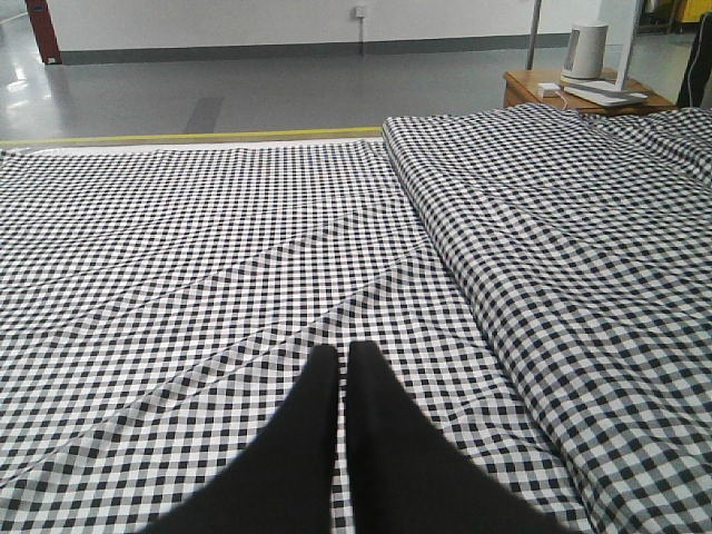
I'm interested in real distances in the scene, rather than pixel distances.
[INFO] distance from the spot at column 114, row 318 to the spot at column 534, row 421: 61.0 centimetres.
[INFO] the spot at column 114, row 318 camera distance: 83.8 centimetres.
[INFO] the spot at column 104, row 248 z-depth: 102.6 centimetres.
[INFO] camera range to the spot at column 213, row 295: 88.6 centimetres.
